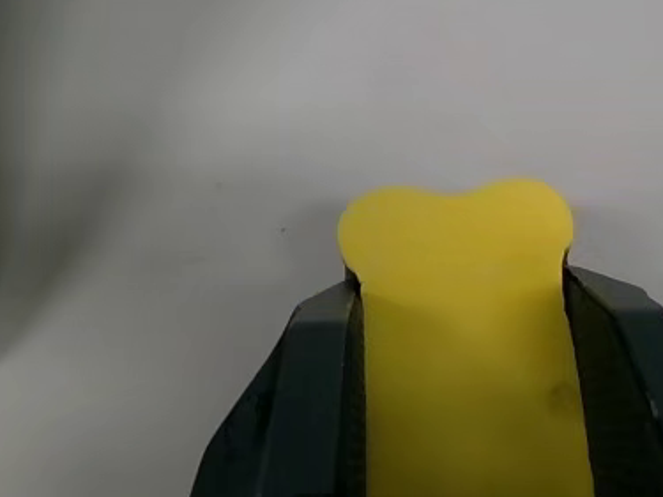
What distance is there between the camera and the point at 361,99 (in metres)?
0.12

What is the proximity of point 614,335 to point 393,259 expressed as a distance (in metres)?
0.03

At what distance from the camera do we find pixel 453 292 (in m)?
0.09

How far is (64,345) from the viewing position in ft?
0.34

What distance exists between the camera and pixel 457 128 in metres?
0.12

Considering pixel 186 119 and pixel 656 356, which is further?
pixel 186 119

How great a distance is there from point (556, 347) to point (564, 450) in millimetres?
13

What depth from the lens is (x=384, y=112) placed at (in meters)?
0.12

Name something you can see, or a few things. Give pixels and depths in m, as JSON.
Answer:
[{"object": "yellow eraser", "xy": [455, 347], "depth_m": 0.091}]

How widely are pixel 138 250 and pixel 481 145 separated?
0.191 feet

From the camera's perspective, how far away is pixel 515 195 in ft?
0.33

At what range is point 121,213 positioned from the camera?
113mm

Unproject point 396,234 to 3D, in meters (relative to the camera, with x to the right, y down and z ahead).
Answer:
(0.009, -0.002, 0.098)

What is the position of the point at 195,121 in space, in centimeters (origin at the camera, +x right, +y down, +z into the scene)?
(-2.2, -2.1, 11.8)

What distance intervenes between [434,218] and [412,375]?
2.3 cm

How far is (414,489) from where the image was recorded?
86 mm
